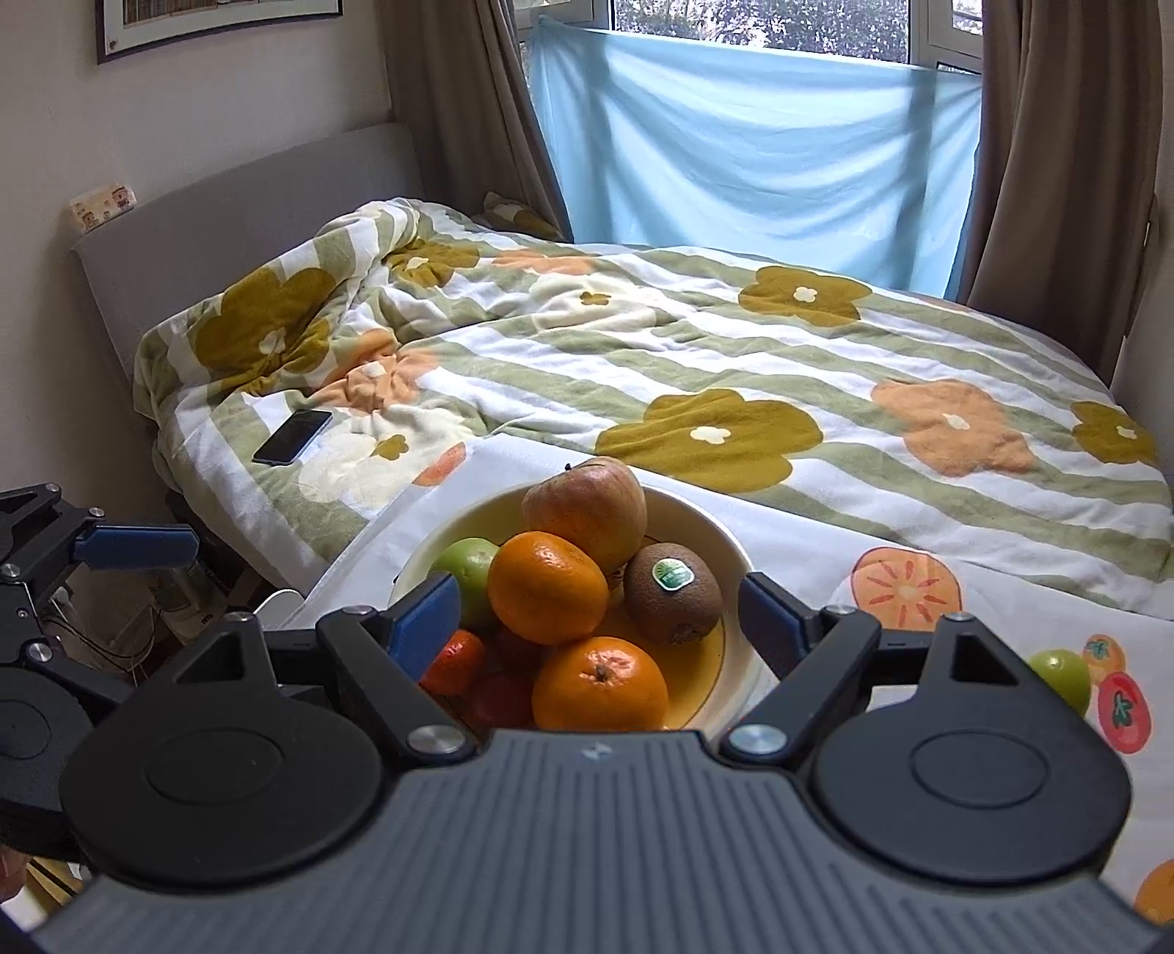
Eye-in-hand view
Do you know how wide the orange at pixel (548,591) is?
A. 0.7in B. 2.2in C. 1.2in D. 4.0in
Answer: B. 2.2in
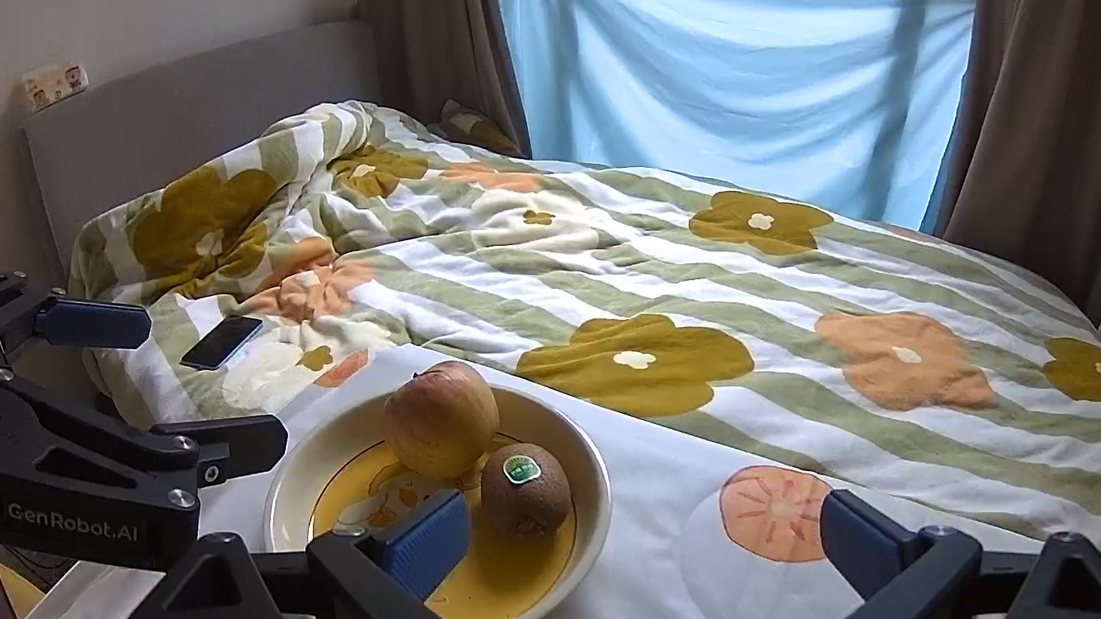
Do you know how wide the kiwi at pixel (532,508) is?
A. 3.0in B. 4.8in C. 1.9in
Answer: C. 1.9in
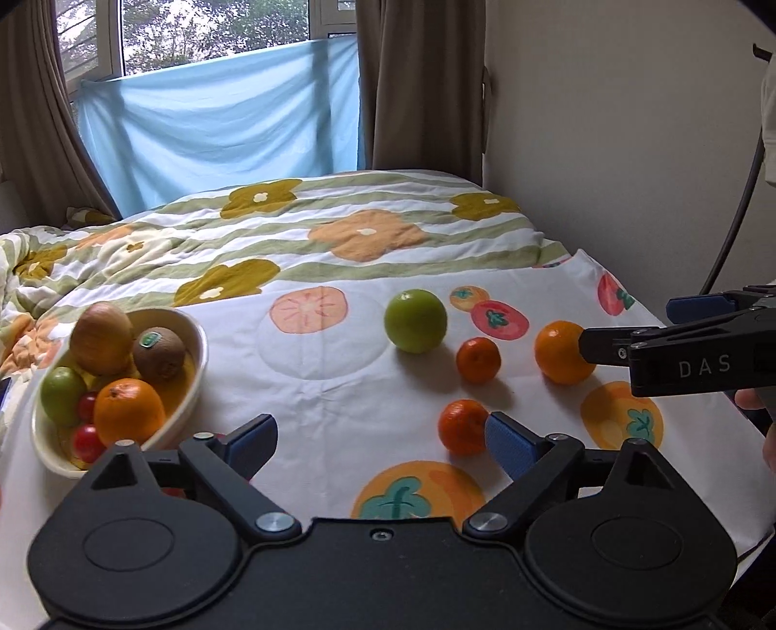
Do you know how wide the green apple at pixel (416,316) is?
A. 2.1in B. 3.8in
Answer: A. 2.1in
